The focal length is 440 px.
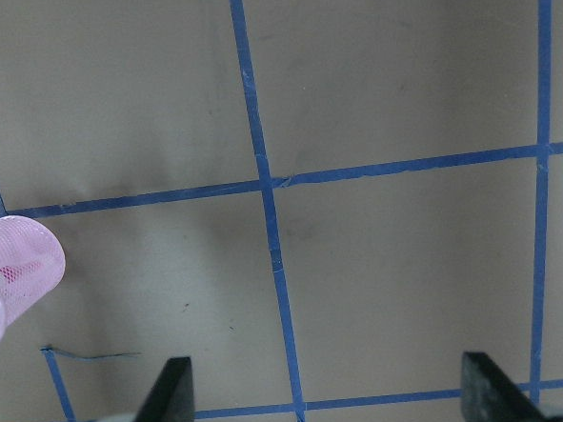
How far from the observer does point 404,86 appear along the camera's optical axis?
0.359 metres

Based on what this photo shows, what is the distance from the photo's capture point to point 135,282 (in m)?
0.428

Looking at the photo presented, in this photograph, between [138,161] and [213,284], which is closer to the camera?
[138,161]

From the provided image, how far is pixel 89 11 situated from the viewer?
356 millimetres

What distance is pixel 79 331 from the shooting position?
448 millimetres

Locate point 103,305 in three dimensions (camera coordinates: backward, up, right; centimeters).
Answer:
(-43.8, -9.2, -17.4)

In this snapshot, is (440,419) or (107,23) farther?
(440,419)

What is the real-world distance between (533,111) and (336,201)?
178 mm

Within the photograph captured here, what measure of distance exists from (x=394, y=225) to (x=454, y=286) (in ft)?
0.276

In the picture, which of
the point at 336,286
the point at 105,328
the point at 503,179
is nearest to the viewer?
the point at 503,179

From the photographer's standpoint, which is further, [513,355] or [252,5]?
[513,355]

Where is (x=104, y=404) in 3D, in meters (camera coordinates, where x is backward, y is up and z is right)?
(-0.474, -0.204, -0.187)

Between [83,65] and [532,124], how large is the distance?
37.6 centimetres

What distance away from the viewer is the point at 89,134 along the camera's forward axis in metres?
0.387

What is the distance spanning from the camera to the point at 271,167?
1.266 ft

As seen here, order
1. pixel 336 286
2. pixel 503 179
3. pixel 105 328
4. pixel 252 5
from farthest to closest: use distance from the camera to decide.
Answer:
pixel 105 328 > pixel 336 286 > pixel 503 179 > pixel 252 5

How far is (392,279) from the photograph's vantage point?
41.1cm

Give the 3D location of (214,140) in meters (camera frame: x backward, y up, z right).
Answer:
(-0.382, 0.061, -0.057)

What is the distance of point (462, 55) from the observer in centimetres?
34.9

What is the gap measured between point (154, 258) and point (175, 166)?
0.303ft

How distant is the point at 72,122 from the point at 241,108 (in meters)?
0.147

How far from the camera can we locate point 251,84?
36.6cm

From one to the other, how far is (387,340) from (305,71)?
0.866 ft
